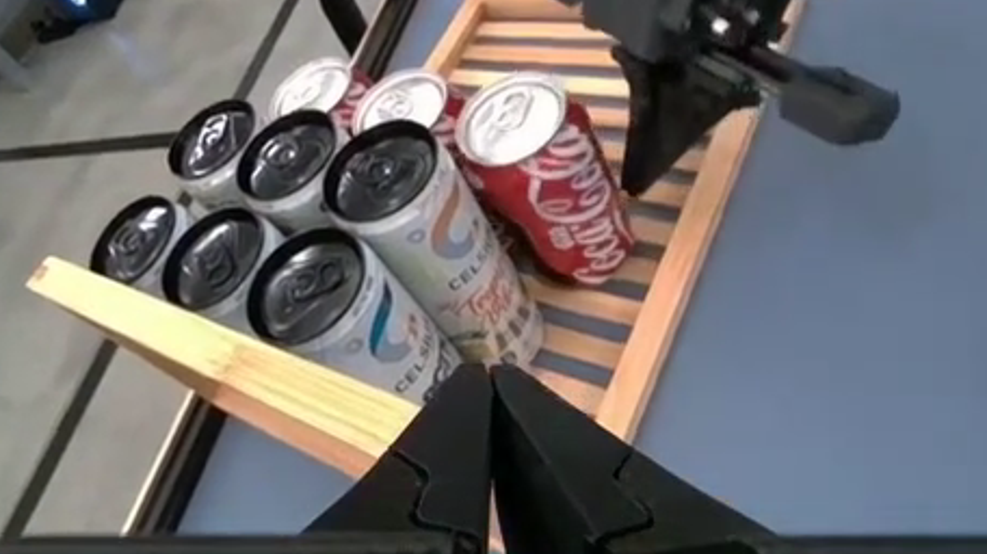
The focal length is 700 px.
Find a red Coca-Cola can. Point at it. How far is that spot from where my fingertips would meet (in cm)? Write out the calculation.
Where the fingertips would meet: pixel (484, 395), depth ≈ 11.0 cm
Red Coca-Cola can: pixel (527, 139), depth ≈ 32.6 cm
Forward = object depth − fingertip depth = 32.6 − 11.0 = 21.6 cm
Right of the fingertips ≈ 4.0 cm
Down from the fingertips ≈ -8.1 cm
Total distance = √(forward² + right² + down²) = √(21.6² + 4.0² + (-8.1)²) = 23.4 cm
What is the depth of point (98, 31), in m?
2.83
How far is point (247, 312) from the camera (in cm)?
28.7
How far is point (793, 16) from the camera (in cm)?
45.5
